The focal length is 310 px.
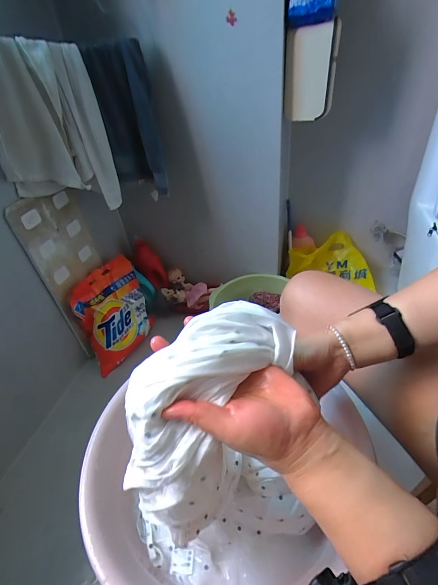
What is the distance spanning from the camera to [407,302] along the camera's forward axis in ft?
1.270

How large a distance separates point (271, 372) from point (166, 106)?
81.6 cm

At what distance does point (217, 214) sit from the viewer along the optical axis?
1.164 m

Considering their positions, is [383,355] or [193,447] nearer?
[193,447]

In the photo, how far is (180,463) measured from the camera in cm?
24.9

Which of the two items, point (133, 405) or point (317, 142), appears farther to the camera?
point (317, 142)

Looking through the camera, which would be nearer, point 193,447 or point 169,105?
point 193,447

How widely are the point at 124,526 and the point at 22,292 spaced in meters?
0.879

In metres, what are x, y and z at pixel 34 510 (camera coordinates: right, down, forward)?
(-0.479, 0.565, 0.793)

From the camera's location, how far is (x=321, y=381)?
413 millimetres

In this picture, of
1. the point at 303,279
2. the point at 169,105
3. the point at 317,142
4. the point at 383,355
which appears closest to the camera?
the point at 383,355

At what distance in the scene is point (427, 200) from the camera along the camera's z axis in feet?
3.155

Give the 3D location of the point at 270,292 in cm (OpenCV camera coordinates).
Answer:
(19.3, 0.1, 114.4)

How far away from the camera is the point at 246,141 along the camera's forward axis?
1.213 m

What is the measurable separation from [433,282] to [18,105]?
86.8 cm

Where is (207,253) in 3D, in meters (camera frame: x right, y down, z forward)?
(-0.050, -0.160, 1.270)

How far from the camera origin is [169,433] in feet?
0.831

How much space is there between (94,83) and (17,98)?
168 mm

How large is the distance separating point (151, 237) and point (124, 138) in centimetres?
37.7

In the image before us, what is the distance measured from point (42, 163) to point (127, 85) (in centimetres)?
28.3

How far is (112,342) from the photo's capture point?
102.7 centimetres

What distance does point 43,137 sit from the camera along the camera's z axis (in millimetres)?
731

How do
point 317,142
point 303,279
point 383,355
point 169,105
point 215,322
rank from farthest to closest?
point 317,142 > point 169,105 > point 303,279 > point 383,355 > point 215,322
